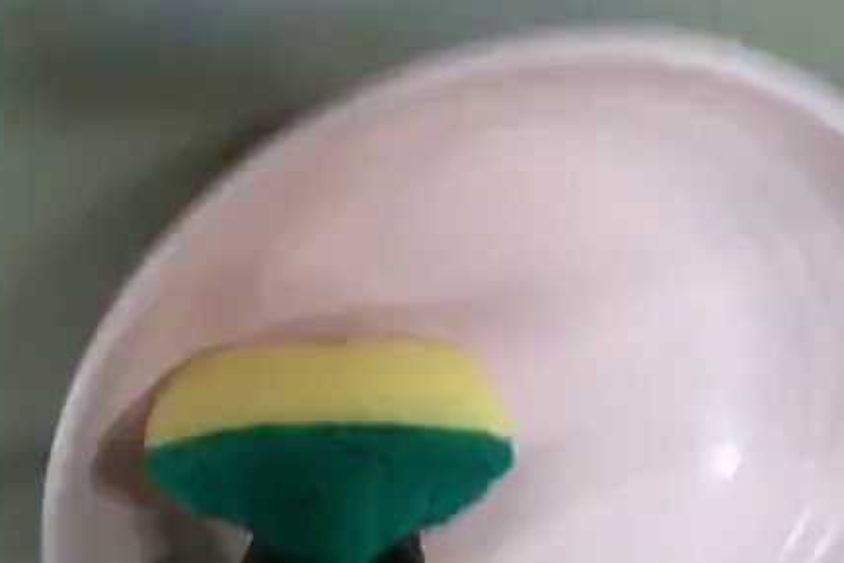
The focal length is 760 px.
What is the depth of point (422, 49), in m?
0.14
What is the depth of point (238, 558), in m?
0.17
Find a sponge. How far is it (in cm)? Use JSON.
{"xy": [332, 449], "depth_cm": 13.7}
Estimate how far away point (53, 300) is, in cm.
14.4
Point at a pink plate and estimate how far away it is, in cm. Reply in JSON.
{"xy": [696, 269], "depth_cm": 16.5}
